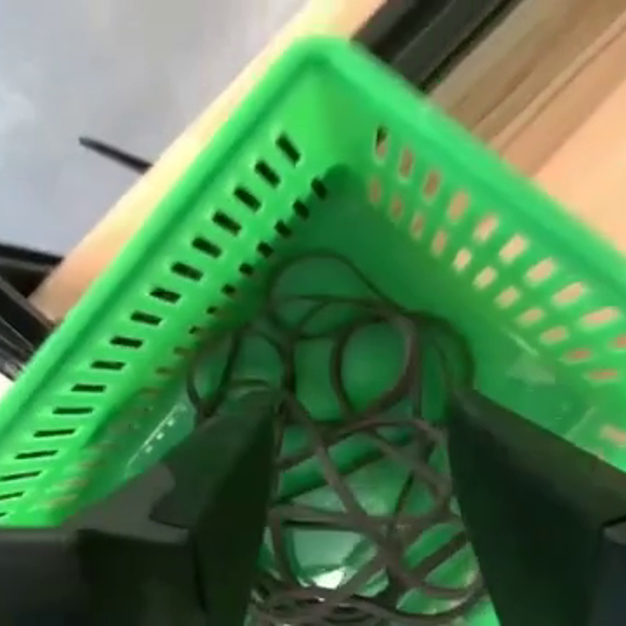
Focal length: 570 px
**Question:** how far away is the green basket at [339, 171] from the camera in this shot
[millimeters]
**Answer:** 144 millimeters.

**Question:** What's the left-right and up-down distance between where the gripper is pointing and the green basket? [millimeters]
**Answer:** 4 millimeters left, 41 millimeters up.

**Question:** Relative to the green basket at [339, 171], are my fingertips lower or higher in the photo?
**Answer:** Lower.

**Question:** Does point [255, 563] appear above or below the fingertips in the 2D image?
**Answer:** Below.

